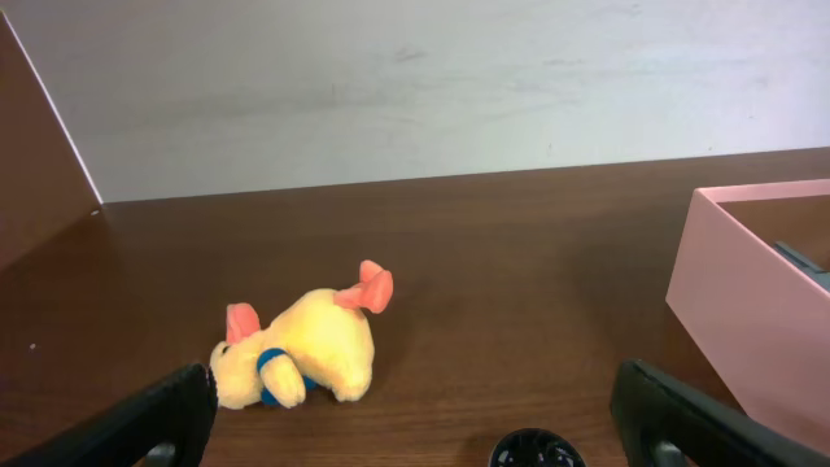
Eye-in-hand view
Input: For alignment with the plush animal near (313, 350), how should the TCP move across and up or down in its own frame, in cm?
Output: The in-plane displacement from the gripper axis to the plush animal near (313, 350) amounts to 7.0 centimetres to the left and 12.6 centimetres down.
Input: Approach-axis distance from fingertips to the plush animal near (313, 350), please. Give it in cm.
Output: The approach-axis offset between the TCP and the plush animal near (313, 350) is 15.2 centimetres.
